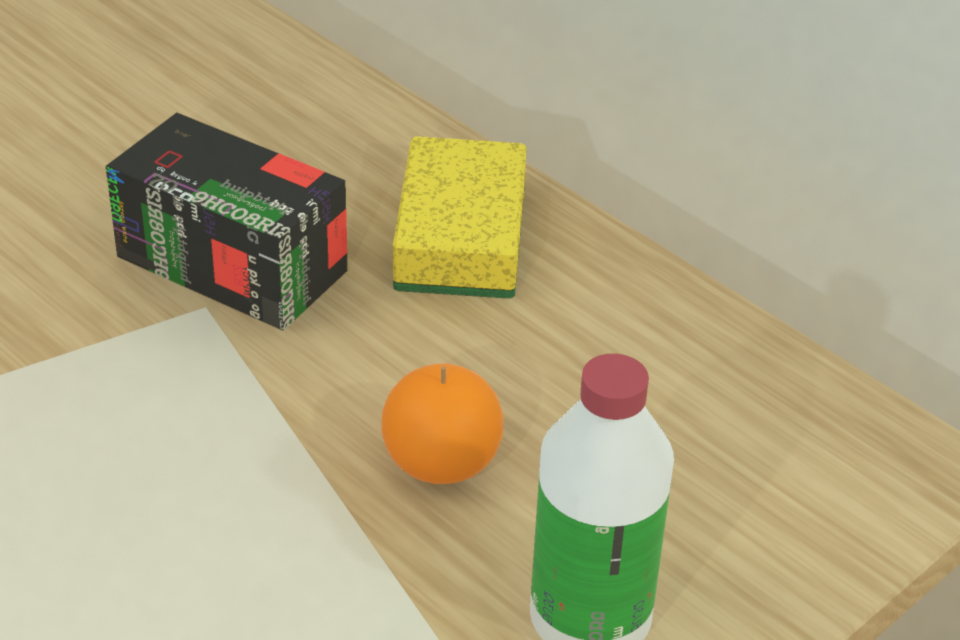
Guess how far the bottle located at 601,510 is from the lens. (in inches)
33 inches.
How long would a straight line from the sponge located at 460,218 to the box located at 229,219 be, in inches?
6 inches.
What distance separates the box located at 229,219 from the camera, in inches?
42 inches.
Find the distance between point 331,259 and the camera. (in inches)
44 inches.
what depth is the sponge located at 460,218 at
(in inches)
44 inches.
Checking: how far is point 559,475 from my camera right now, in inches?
33 inches.
